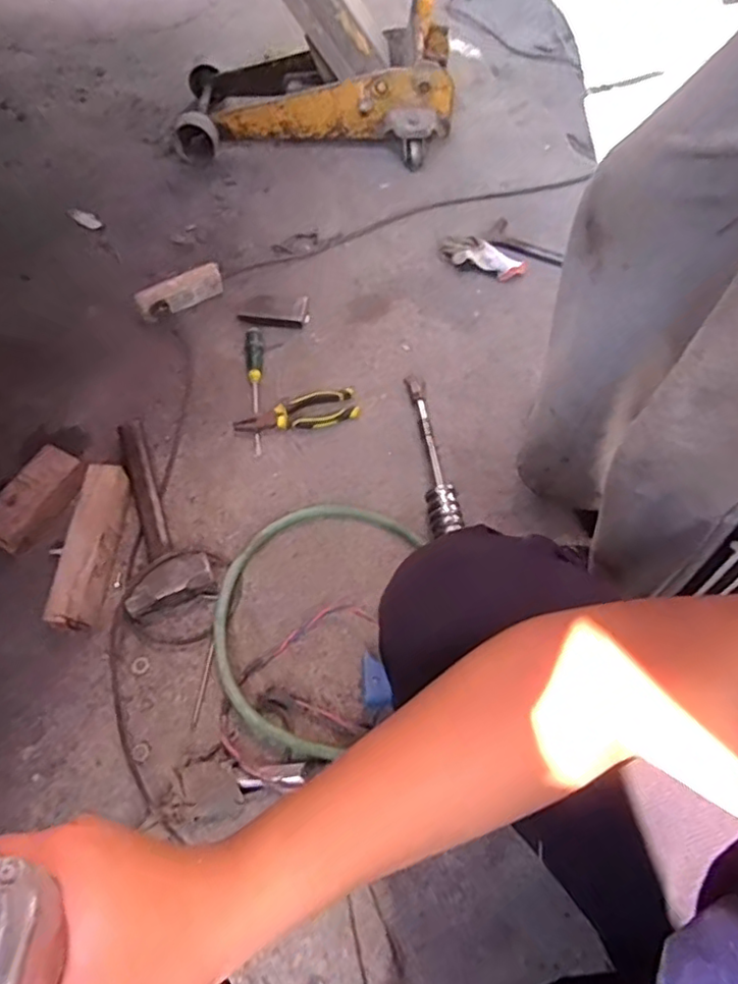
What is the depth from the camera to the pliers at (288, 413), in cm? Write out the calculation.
Opposite edges: (233, 426), (356, 402)
Physical size across the line of sight ~ 20.1 cm
Size in pixels = sqrt((356 - 233)**2 + (426 - 402)**2) = 125 px
Focal length ~ 630 px
Distance from the camera = focal length * physical size / size in pixels = 630 * 20.1 / 125 = 101.3 cm
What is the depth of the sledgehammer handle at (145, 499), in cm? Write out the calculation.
Opposite edges: (127, 422), (160, 558)
Physical size across the line of sight ~ 20.6 cm
Size in pixels = sqrt((160 - 127)**2 + (558 - 422)**2) = 140 px
Distance from the camera = focal length * physical size / size in pixels = 630 * 20.6 / 140 = 92.7 cm
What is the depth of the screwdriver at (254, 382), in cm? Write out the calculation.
Opposite edges: (255, 328), (255, 455)
Physical size across the line of sight ~ 21.0 cm
Size in pixels = 455 - 328 = 127 px
Distance from the camera = focal length * physical size / size in pixels = 630 * 21.0 / 127 = 104.2 cm
